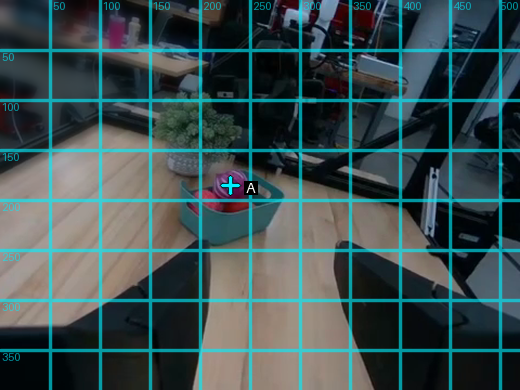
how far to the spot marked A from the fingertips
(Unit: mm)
411
